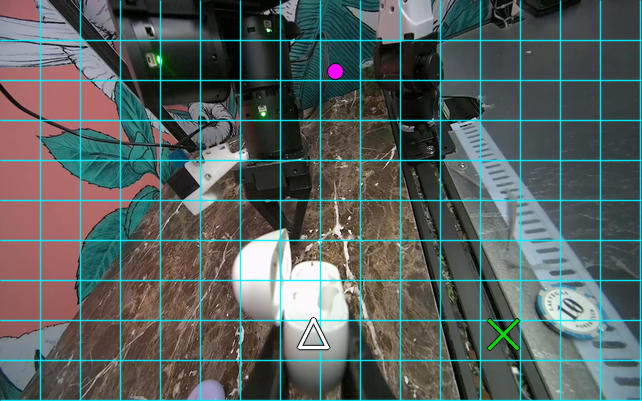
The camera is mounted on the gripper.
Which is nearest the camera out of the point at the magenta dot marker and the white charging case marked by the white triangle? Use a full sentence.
Between the point at the magenta dot marker and the white charging case marked by the white triangle, the one more in the foreground is the white charging case marked by the white triangle.

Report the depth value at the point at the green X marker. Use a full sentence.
The distance between the lens and the point at the green X marker is 0.212 m.

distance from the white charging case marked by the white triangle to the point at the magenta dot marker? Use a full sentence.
A string stretched from the white charging case marked by the white triangle to the point at the magenta dot marker would measure 0.714 m.

